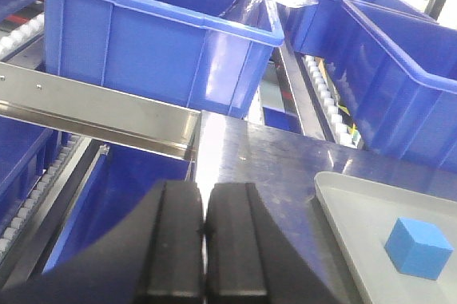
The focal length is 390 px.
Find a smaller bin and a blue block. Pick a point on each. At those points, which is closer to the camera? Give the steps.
Smaller bin: pixel (395, 64), depth ≈ 64.0 cm
Blue block: pixel (418, 248), depth ≈ 34.5 cm
Depths: 34.5 < 64.0
Closer: blue block
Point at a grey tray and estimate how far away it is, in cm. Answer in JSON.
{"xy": [363, 208], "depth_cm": 45.2}
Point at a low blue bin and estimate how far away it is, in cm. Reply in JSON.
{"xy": [141, 24], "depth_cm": 53.4}
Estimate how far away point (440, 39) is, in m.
0.942
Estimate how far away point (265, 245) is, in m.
0.086
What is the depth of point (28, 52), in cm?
67.4
